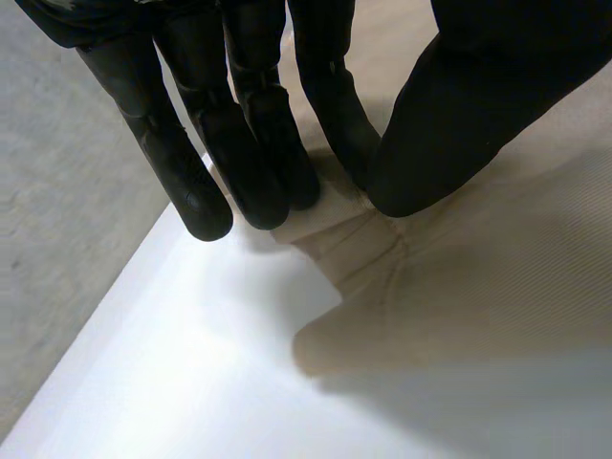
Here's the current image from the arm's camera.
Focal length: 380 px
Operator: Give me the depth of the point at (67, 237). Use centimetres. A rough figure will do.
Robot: about 45 cm
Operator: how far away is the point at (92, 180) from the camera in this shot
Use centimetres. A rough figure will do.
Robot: about 47 cm
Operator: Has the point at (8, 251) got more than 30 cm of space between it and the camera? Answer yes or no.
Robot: yes
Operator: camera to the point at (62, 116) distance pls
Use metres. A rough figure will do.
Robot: about 0.45 m
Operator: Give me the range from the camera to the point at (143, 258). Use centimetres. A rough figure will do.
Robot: about 43 cm
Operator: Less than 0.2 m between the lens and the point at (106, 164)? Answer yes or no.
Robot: no
